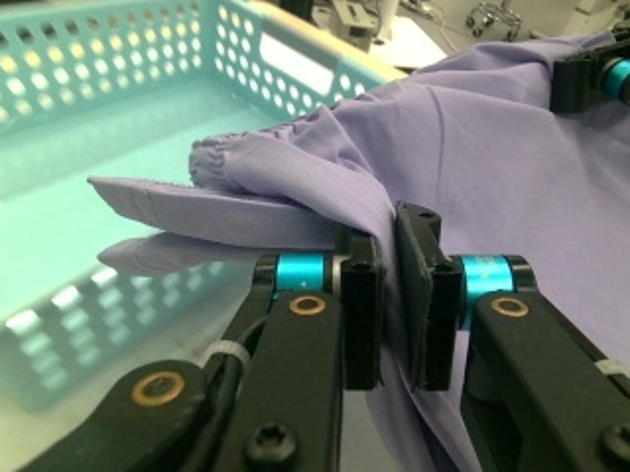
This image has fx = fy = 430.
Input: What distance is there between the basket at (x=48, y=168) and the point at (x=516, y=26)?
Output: Around 3138 mm
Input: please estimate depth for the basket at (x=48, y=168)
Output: Around 309 mm
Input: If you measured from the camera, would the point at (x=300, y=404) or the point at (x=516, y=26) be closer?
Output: The point at (x=300, y=404)
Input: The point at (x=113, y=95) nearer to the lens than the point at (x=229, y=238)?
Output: No
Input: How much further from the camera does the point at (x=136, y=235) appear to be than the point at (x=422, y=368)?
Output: Around 197 mm
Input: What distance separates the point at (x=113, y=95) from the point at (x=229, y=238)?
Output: Around 297 mm
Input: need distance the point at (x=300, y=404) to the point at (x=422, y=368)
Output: Around 42 mm
